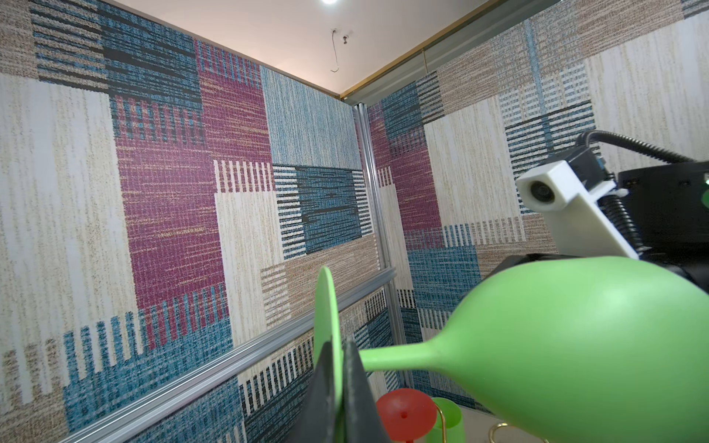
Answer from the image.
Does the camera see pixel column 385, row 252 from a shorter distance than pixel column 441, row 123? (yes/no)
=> No.
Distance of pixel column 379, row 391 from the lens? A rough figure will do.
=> About 80 centimeters from the camera.
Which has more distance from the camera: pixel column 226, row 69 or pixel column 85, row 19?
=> Pixel column 226, row 69 is farther.
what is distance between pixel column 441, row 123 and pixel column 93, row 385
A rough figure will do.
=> Estimated: 88 centimeters.
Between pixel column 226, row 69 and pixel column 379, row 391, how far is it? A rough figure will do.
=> About 93 centimeters, straight-line.
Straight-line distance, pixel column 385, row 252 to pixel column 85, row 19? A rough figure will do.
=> Roughly 85 centimeters.
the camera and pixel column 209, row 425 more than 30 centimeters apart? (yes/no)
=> Yes.
